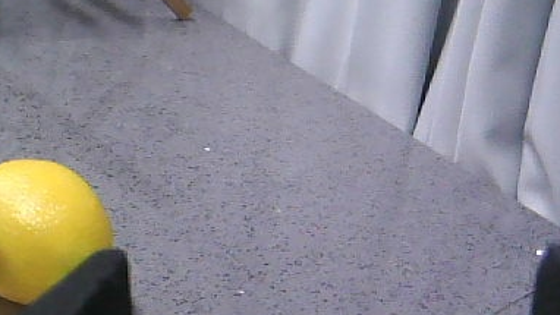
the lemon at (x=40, y=220) horizontal offset from tool tip (m; use signs: + is left): +0.137
fingertips to the lemon at (x=40, y=220) along approach axis (m): 0.194
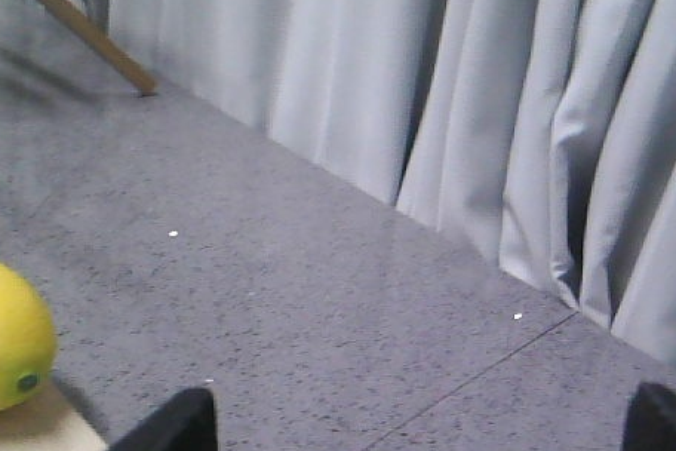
the lemon at (x=3, y=328) horizontal offset from tool tip (m; count left as positive): +0.179
fingertips to the lemon at (x=3, y=328) along approach axis (m): 0.181
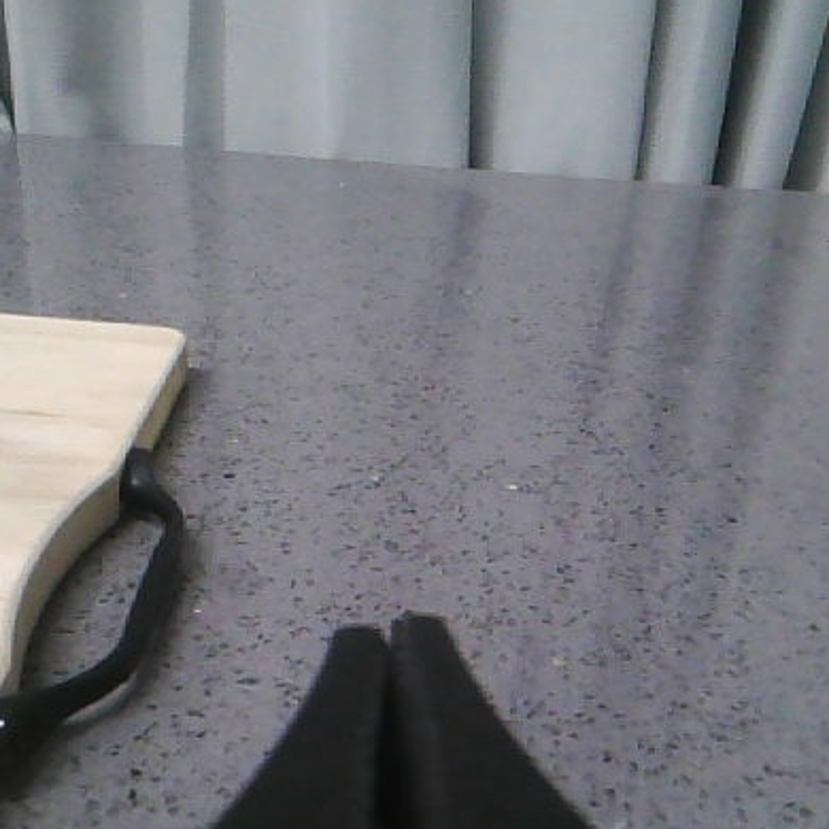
the black loop handle at (x=20, y=721) horizontal offset from tool tip (m; positive means left): +0.071
fingertips to the black loop handle at (x=20, y=721) along approach axis (m): 0.067
